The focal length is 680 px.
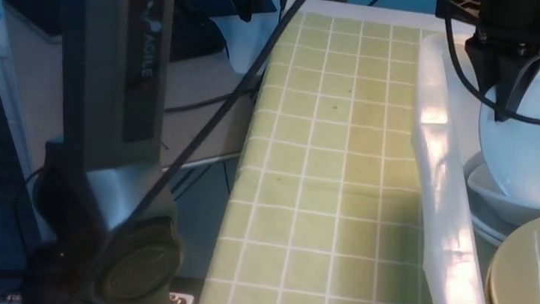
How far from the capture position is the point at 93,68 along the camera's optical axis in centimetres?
35.5

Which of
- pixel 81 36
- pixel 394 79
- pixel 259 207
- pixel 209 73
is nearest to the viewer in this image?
pixel 81 36

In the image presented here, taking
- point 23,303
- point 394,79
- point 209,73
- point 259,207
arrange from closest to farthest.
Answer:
1. point 23,303
2. point 259,207
3. point 394,79
4. point 209,73

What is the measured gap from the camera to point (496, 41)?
1.715 ft

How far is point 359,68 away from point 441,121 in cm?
30.1

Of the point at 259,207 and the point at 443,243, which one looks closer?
the point at 443,243

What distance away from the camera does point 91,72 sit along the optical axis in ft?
1.167

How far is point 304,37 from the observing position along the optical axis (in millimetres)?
851

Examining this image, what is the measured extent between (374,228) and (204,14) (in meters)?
0.589

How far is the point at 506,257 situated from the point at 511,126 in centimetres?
18.3

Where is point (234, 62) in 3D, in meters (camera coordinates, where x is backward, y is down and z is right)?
(-1.028, -0.132, -0.052)

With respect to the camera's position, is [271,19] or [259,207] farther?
[271,19]

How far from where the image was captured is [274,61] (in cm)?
80.5

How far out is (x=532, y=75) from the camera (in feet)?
1.762

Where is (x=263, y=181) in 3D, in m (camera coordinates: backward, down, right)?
(-0.648, 0.028, -0.006)

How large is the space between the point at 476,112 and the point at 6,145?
1.367m

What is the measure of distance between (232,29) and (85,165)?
2.303 feet

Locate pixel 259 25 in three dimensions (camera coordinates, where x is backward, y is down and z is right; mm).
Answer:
(-1051, -192, -15)

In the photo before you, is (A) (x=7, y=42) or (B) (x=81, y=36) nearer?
(B) (x=81, y=36)

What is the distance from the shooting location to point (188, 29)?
3.470 feet

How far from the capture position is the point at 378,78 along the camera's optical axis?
0.785 m

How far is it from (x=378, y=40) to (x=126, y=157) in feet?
1.696

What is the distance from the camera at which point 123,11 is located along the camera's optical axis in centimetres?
34.4
